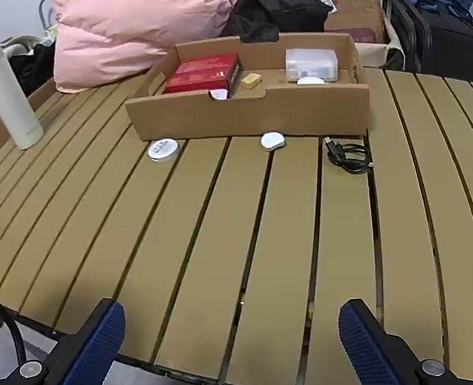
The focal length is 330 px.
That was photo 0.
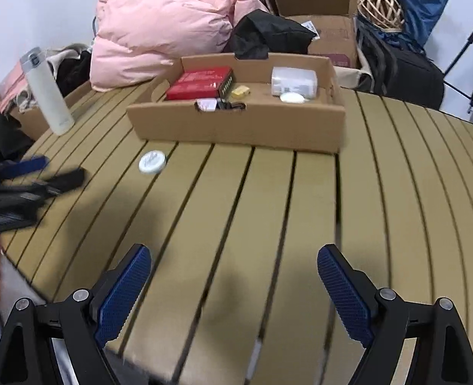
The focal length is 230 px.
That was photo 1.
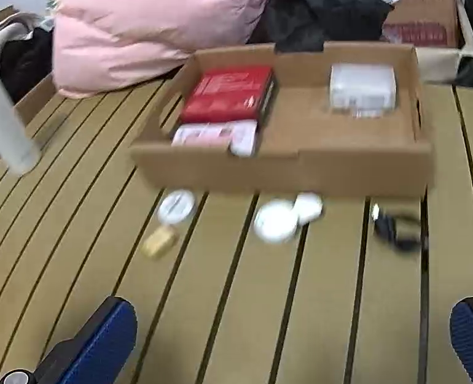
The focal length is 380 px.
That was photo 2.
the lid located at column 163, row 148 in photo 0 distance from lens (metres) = 0.402
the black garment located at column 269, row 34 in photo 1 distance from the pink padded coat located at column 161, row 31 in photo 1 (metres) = 0.231
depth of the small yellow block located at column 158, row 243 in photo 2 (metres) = 0.367
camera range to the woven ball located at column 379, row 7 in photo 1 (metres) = 0.478
